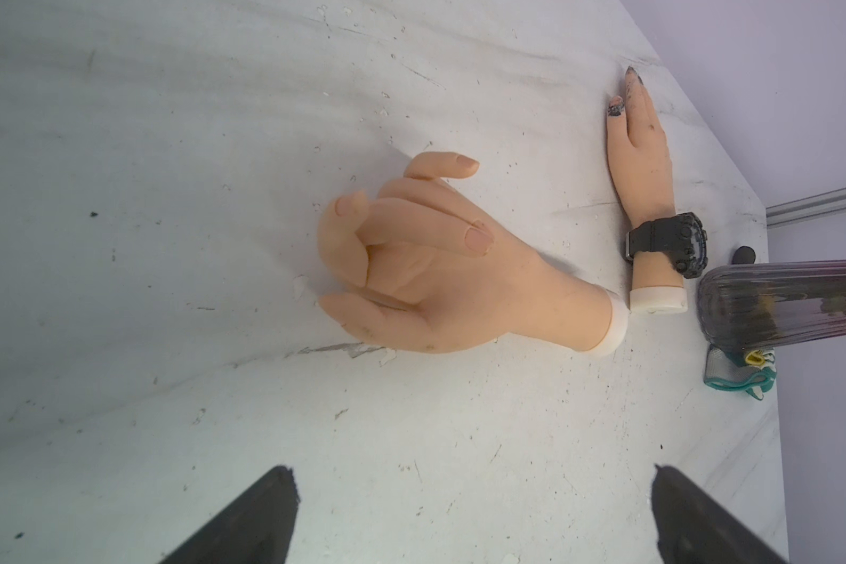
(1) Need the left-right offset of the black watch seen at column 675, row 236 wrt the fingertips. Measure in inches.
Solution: Looks like 6.8 in to the right.
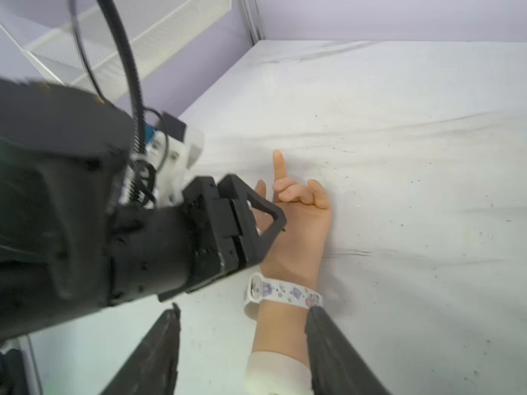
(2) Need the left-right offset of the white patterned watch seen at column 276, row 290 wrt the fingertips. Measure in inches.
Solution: Looks like 1.1 in to the right.
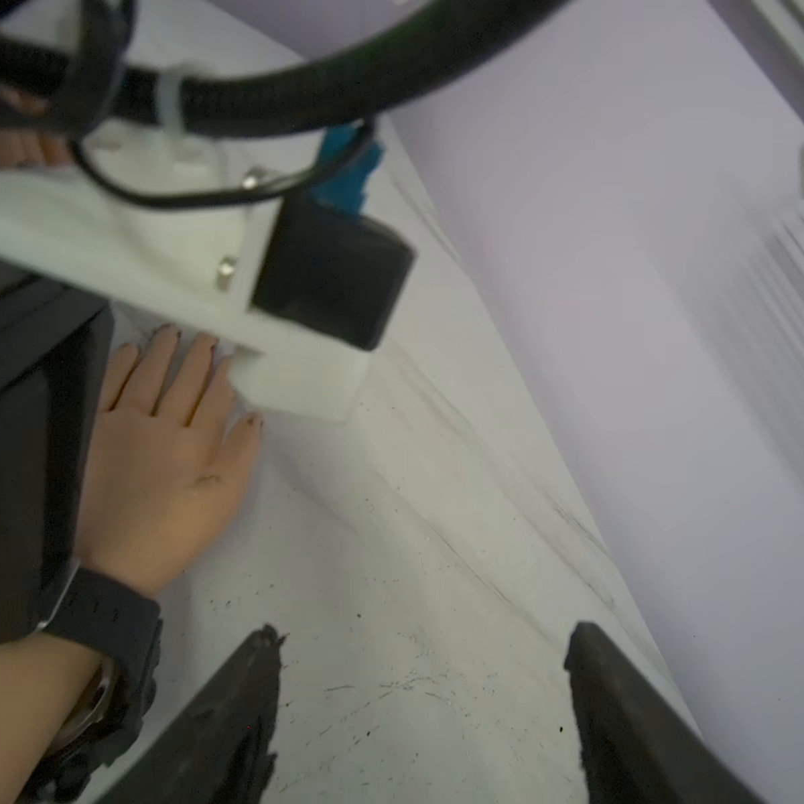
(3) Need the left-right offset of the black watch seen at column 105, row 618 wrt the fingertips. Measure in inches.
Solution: Looks like 3.8 in to the left.
